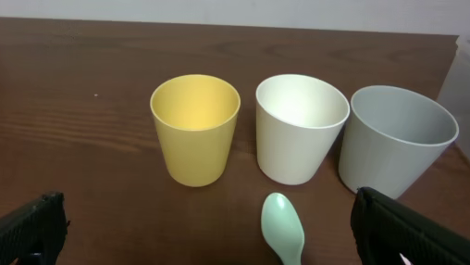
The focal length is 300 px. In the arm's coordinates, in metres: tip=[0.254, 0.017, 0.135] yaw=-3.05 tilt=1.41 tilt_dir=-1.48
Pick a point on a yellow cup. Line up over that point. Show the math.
Yellow cup: at (195, 99)
Going straight down, the gripper lands: below the image
Gap right in the image ~ -0.005 m
Gap up in the image ~ 0.180 m
Image right, in the arm's axes = (cos(yaw), sin(yaw)) = (cos(-3.05), sin(-3.05)) = (-0.996, -0.091)
Image up, in the arm's axes = (-sin(yaw), cos(yaw)) = (0.091, -0.996)
Move = gap right * image right + gap up * image up = -0.005 * (-0.996, -0.091) + 0.180 * (0.091, -0.996) = (0.021, -0.179) m
Target = tip + move = (0.254, 0.017) + (0.021, -0.179) = (0.275, -0.162) m
Length of the move = sqrt(0.021**2 + (-0.179)**2) = 0.180 m
Lined up to begin with (within 0.02 m)? 0.180 >= 0.02, so no
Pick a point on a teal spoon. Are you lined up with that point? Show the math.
Teal spoon: at (281, 227)
Going straight down, the gripper lands: below the image
Gap right in the image ~ 0.068 m
Gap up in the image ~ 0.078 m
Image right, in the arm's axes = (cos(yaw), sin(yaw)) = (cos(-3.05), sin(-3.05)) = (-0.996, -0.091)
Image up, in the arm's axes = (-sin(yaw), cos(yaw)) = (0.091, -0.996)
Move = gap right * image right + gap up * image up = 0.068 * (-0.996, -0.091) + 0.078 * (0.091, -0.996) = (-0.061, -0.084) m
Target = tip + move = (0.254, 0.017) + (-0.061, -0.084) = (0.193, -0.067) m
Length of the move = sqrt((-0.061)**2 + (-0.084)**2) = 0.104 m
Lined up (within 0.02 m)? 0.104 >= 0.02, so no
